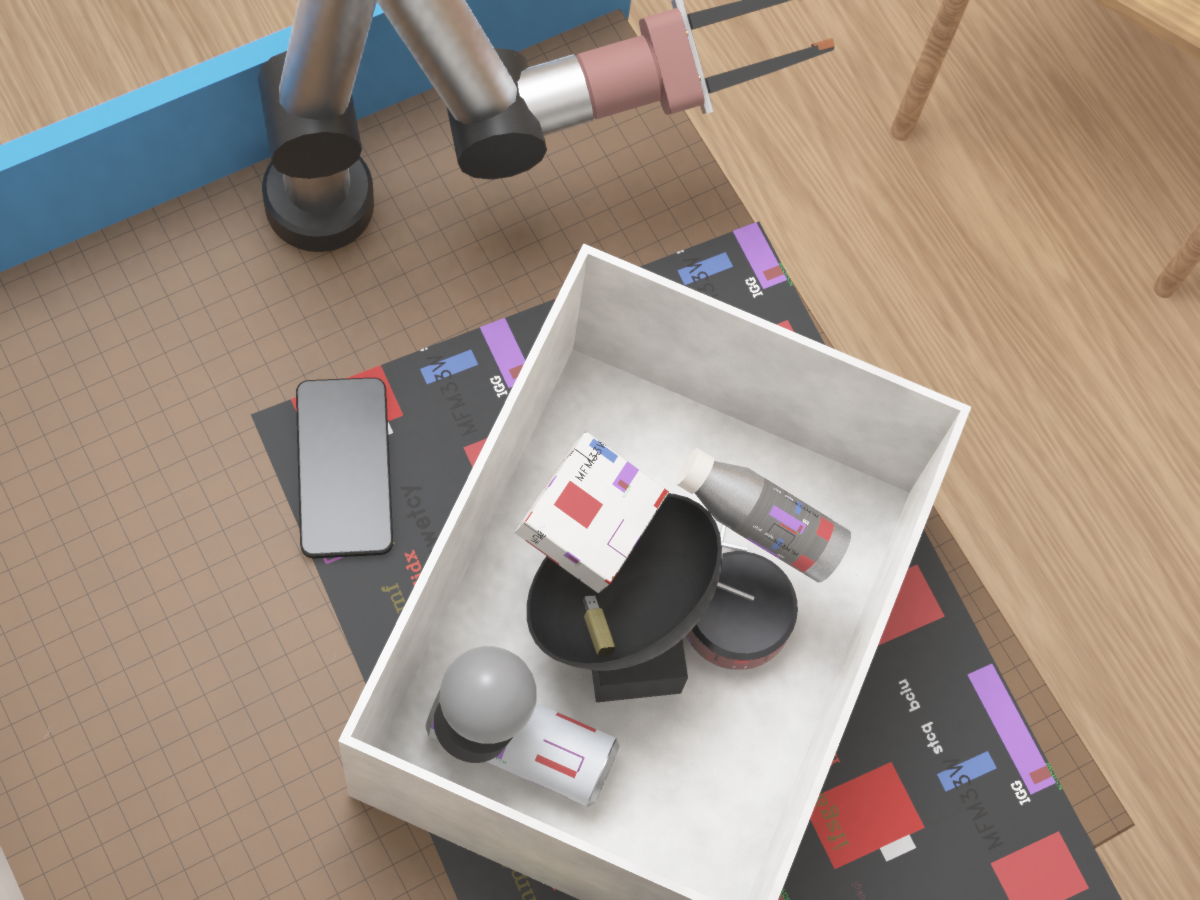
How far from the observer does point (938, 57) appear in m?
2.383

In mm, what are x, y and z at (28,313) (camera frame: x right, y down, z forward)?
(-449, -107, 1595)

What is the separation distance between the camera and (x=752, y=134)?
8.361 feet

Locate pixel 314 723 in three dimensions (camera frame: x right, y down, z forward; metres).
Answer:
(-0.210, 0.201, 1.493)

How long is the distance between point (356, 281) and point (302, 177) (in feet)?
0.408

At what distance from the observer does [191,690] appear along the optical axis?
1.495 metres

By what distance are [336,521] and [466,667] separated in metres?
0.221

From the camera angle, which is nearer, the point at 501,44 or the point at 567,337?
the point at 567,337

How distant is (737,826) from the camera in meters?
1.484

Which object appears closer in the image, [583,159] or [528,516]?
[528,516]

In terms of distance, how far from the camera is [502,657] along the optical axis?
1.379 metres

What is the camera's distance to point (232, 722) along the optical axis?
1488 millimetres

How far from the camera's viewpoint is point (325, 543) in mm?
1534

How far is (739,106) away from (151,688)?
133.0 centimetres

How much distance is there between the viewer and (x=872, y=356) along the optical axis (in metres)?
2.448

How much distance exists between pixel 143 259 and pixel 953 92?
130.7 centimetres

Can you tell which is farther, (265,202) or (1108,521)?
(1108,521)
